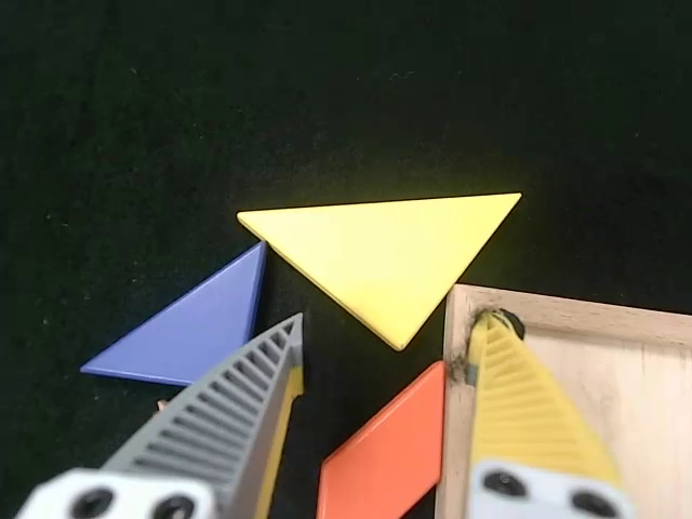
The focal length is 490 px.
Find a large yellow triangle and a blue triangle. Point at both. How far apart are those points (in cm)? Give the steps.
Large yellow triangle: at (387, 260), depth: about 15.7 cm
Blue triangle: at (193, 334), depth: about 14.4 cm
Offset across the image: about 6.2 cm
Depth offset = 15.7 - 14.4 = 1.3 cm
Straight-line distance = sqrt(offset across the image^2 + depth offset^2) = sqrt(6.2^2 + 1.3^2) = 6.3 cm
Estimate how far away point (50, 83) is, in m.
0.172
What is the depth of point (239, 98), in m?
0.175
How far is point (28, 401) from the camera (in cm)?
14.5
